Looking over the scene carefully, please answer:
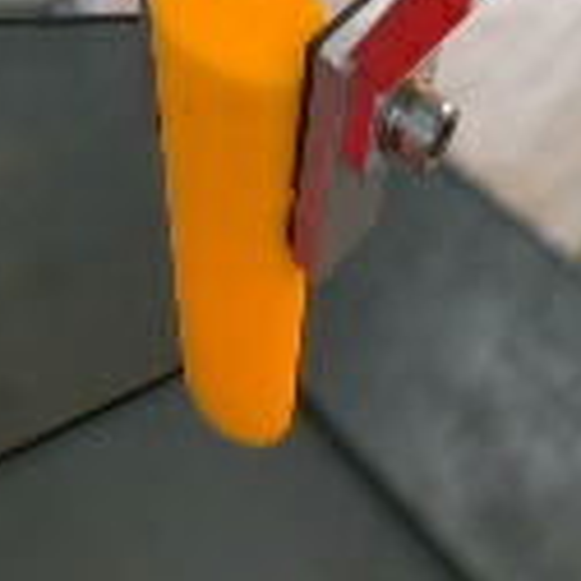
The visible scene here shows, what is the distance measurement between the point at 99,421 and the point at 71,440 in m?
0.026

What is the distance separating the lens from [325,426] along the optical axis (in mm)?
603

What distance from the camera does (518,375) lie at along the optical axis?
1.926 feet

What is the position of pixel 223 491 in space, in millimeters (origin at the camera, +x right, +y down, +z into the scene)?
(-48, 108, 516)

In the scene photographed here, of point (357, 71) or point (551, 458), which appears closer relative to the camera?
point (357, 71)

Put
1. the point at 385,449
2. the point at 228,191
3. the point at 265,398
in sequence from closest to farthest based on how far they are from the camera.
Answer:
the point at 228,191
the point at 265,398
the point at 385,449

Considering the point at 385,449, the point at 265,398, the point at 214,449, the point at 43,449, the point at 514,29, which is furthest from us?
the point at 514,29

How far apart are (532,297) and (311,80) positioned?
20.75 inches

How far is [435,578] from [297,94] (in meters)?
0.478

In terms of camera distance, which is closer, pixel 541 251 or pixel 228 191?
pixel 228 191

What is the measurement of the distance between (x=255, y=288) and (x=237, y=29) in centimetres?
4.2

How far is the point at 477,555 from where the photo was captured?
550 mm

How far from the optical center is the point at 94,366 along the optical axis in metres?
0.507

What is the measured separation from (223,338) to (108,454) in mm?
363

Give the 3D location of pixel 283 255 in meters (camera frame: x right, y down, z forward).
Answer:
(-0.002, -0.005, 0.142)

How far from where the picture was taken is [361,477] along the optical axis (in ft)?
1.926

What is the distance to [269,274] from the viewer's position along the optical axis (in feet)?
0.473

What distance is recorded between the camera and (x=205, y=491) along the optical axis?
0.509m

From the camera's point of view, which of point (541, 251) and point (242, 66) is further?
point (541, 251)

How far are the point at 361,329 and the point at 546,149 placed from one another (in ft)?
0.753

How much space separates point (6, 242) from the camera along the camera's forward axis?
45.9 cm

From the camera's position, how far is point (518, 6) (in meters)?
0.675

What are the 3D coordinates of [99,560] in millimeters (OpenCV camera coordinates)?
(-119, 126, 436)
